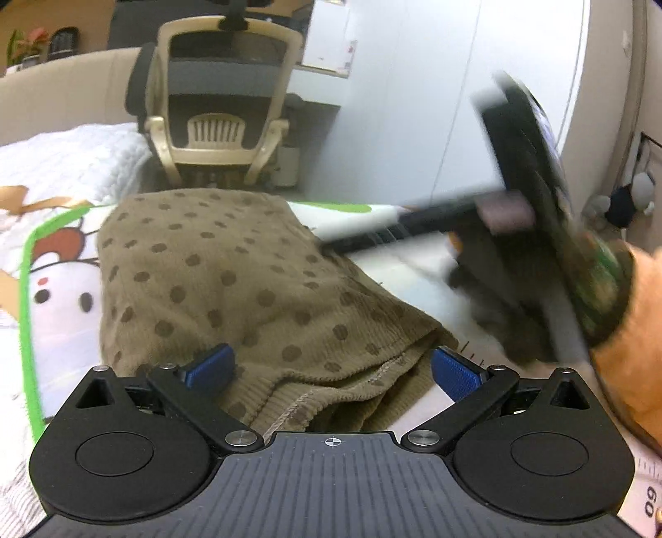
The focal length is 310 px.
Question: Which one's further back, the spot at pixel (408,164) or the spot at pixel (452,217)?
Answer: the spot at pixel (408,164)

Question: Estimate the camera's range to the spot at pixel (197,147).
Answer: 36.4 inches

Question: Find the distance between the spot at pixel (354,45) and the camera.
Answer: 50.6 inches

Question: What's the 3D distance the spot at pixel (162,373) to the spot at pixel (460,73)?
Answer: 43.8 inches

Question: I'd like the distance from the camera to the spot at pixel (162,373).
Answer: 3.3 inches

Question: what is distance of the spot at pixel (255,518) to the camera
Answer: 1.5 inches

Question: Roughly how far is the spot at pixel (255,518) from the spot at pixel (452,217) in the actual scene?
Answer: 6.5 inches

